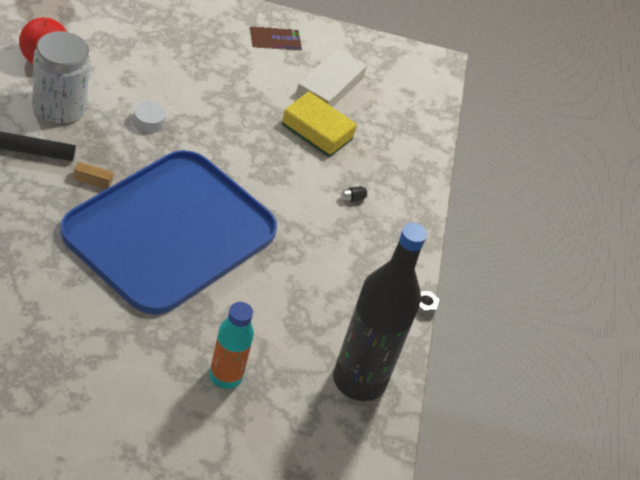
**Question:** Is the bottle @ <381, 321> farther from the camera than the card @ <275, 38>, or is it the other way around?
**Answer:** The card

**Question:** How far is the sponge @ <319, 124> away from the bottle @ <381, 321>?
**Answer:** ~0.51 m

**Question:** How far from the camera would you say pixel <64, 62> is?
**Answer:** ~1.86 m

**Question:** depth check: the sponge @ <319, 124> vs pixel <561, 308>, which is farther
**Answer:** Pixel <561, 308>

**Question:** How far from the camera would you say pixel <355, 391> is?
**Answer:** ~1.70 m

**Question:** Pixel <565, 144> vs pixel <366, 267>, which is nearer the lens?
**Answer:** Pixel <366, 267>

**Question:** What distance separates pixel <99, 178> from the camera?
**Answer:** ~1.86 m

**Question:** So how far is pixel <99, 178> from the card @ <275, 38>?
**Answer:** ~0.47 m

